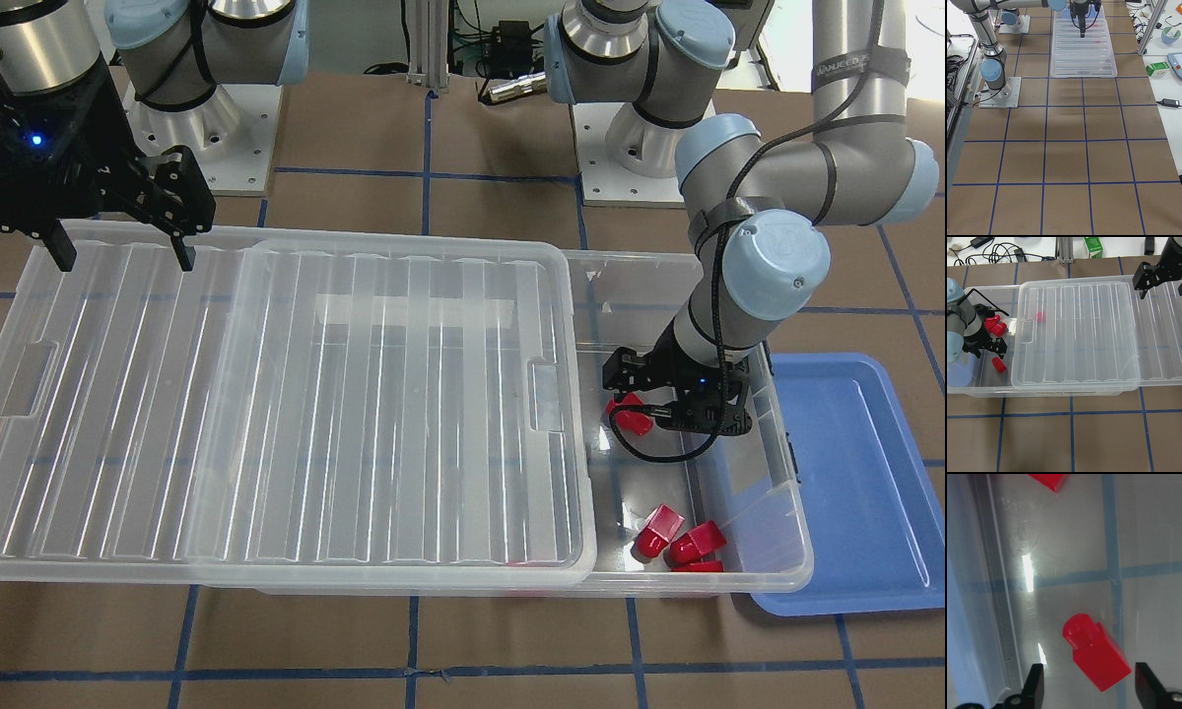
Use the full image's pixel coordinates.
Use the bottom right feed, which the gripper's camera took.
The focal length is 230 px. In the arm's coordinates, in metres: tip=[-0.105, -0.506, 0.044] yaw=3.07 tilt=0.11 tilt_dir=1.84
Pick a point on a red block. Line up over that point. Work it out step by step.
Red block: pixel (1097, 653)
Spot straight below the gripper: (1086, 663)
Offset right in the image ≈ 0.008 m
Offset up in the image ≈ 0.008 m
Image right, in the arm's axes = (cos(yaw), sin(yaw)) = (cos(3.07), sin(3.07)) = (-0.997, 0.072)
Image up, in the arm's axes = (-sin(yaw), cos(yaw)) = (-0.072, -0.997)
Move = offset right × image right + offset up × image up = 0.008 × (-0.997, 0.072) + 0.008 × (-0.072, -0.997) = (-0.009, -0.007) m
Target = tip + move = (-0.105, -0.506) + (-0.009, -0.007) = (-0.114, -0.513) m
Length of the move = √((-0.009)² + (-0.007)²) = 0.011 m
Already lined up (within 0.02 m)? 0.011 < 0.02, so yes
